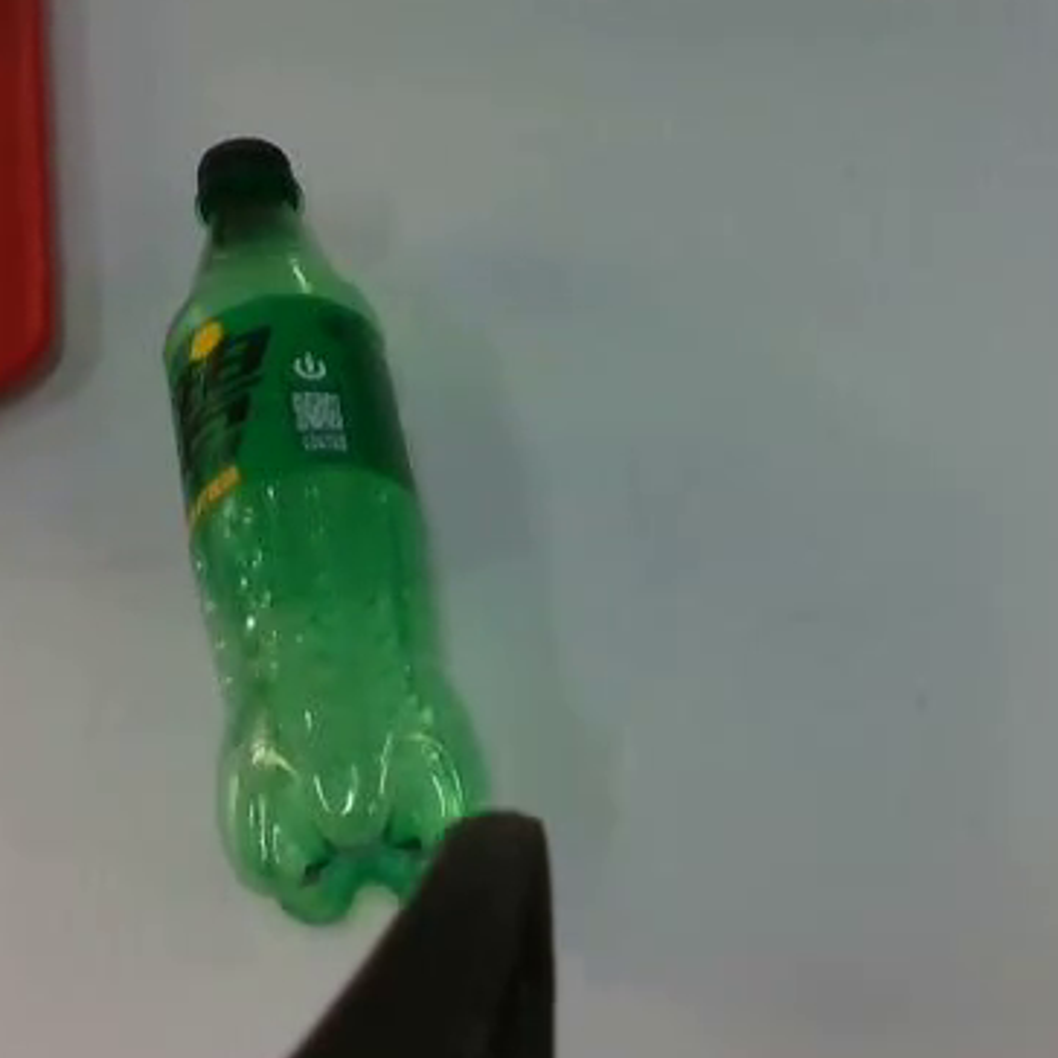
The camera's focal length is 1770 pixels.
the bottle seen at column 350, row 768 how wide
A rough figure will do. 6 cm or so.
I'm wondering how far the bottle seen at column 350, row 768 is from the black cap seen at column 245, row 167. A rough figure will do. I get 21 cm.
